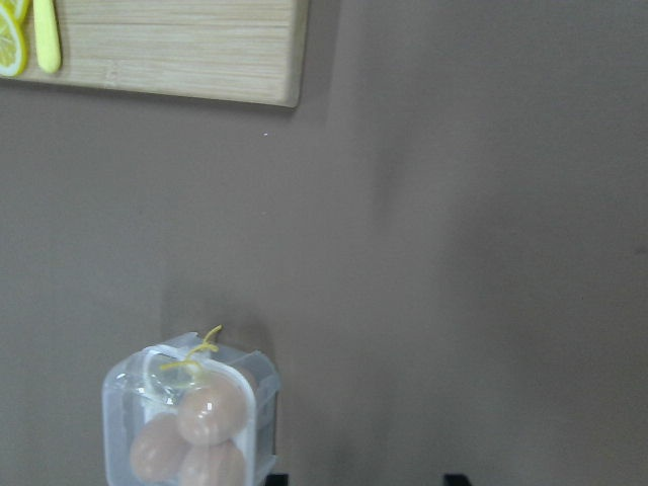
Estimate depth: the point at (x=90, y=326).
The camera is 16.2 inches from the point at (x=90, y=326).
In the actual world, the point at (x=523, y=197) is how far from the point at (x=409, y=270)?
That's roughly 2.8 inches.
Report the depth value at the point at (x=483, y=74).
Around 9.2 inches.
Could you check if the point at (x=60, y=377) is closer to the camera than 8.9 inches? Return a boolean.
false
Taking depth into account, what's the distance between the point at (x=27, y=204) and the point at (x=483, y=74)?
Just about 15.8 inches.
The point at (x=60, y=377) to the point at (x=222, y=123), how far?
Around 12.2 inches, point to point.
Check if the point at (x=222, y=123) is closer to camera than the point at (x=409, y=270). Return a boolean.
false
